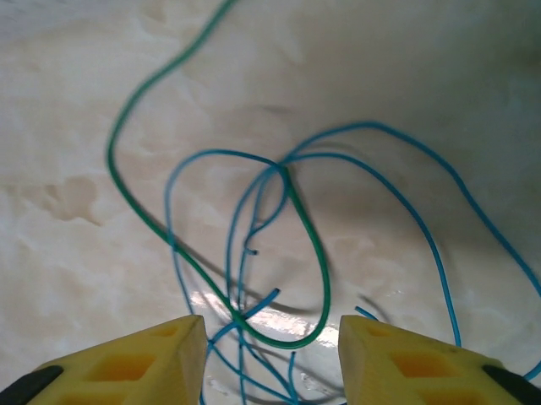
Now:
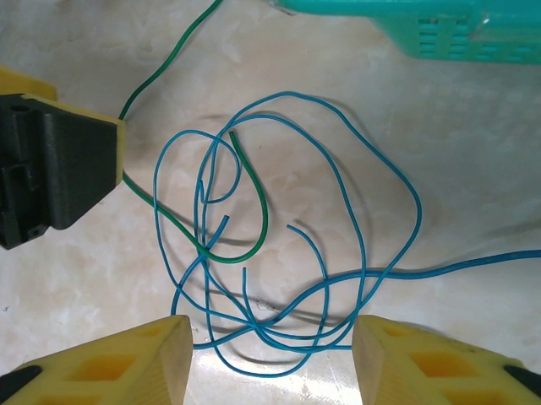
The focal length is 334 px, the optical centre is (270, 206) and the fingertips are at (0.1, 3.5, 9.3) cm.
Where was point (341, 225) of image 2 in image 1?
[428, 315]
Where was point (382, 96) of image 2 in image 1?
[518, 155]
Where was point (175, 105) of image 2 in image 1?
[202, 110]
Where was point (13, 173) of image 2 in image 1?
out of view
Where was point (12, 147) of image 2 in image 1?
out of view
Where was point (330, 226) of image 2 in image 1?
[412, 313]
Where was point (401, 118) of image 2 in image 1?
[536, 196]
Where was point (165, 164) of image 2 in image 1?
[186, 191]
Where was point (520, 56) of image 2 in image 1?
out of view
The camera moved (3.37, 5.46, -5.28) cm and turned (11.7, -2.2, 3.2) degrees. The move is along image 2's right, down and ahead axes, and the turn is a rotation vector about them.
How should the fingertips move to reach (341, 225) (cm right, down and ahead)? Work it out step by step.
Match in image 1: (428, 315)
Lens distortion: small
With the camera's turn undone = (428, 315) rotated by (-11.7, 2.2, -3.2) degrees = (468, 389)
Shift in y = 389 − 225 = 164 px
Pixels from centre = 389 − 206 = 183 px
Depth = (focal length × move down − pixels from centre × move ahead) ÷ shift = (334 × 5.46 − 183 × (-5.28)) ÷ 164 = (1823.64 − (-966.24)) ÷ 164 = 2789.88 ÷ 164 = 17.0 cm
Right of the camera = (x − centre x) × depth ÷ focal length = (341 − 270) × 17.0 ÷ 334 = 3.6 cm
Down from the camera = (y − centre y) × depth ÷ focal length = (225 − 206) × 17.0 ÷ 334 = 1.0 cm
From the fingertips = (right, down, depth) − fingertips = (3.6, 1.0, 17.0) − (0.1, 3.5, 9.3) = (3.5, -2.5, 7.7) cm
Between the fingers? no
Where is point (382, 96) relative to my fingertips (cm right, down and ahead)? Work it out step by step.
Match in image 1: (518, 155)
Lens distortion: small
With the camera's turn undone = (518, 155) rotated by (-11.7, 2.2, -3.2) degrees = (533, 209)
Shift in x = 533 − 382 = 151 px
Pixels from centre = 533 − 270 = 263 px
Depth = (focal length × move right − pixels from centre × move ahead) ÷ shift = (334 × 3.37 − 263 × (-5.28)) ÷ 151 = (1125.58 − (-1388.64)) ÷ 151 = 2514.22 ÷ 151 = 16.7 cm
Right of the camera = (x − centre x) × depth ÷ focal length = (382 − 270) × 16.7 ÷ 334 = 5.6 cm
Down from the camera = (y − centre y) × depth ÷ focal length = (96 − 206) × 16.7 ÷ 334 = -5.5 cm
From the fingertips = (right, down, depth) − fingertips = (5.6, -5.5, 16.7) − (0.1, 3.5, 9.3) = (5.5, -9.0, 7.4) cm
Between the fingers? no
